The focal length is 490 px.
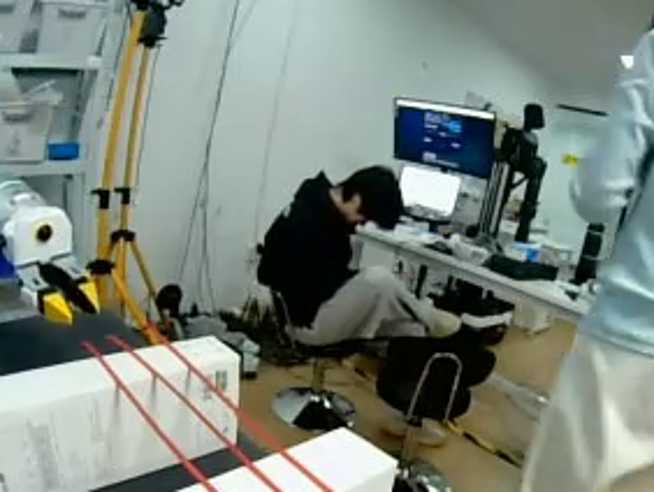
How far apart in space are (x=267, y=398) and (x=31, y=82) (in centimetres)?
172.8

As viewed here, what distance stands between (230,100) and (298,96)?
495 mm

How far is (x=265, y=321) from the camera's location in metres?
2.802

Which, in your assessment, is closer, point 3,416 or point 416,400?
point 3,416

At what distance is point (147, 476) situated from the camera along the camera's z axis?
429 mm

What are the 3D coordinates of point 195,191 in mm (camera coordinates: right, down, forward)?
(-748, -329, 2734)

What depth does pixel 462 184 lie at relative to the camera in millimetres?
2554

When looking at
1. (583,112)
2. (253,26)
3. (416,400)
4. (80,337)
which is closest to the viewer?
(80,337)

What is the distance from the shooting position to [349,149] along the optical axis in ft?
11.341

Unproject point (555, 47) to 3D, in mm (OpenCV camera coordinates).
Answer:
(2098, -2029, 4114)

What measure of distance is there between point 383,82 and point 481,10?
4.125 ft

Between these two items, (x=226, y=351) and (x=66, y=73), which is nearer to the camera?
(x=226, y=351)

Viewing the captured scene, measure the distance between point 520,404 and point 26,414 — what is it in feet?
8.306

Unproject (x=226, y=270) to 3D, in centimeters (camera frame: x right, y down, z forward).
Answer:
(-62.0, 13.6, 297.1)

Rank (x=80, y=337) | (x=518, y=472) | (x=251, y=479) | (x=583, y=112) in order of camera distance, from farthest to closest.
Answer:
(x=583, y=112)
(x=518, y=472)
(x=80, y=337)
(x=251, y=479)

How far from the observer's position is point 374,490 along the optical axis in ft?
1.073

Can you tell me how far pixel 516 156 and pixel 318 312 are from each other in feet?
6.550

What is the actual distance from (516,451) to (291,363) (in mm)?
1211

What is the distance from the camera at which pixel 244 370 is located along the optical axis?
7.473 ft

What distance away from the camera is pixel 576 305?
160.4 centimetres

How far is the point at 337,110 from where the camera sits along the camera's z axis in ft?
10.831

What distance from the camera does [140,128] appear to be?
238.7 centimetres

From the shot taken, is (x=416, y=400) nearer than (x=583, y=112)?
Yes
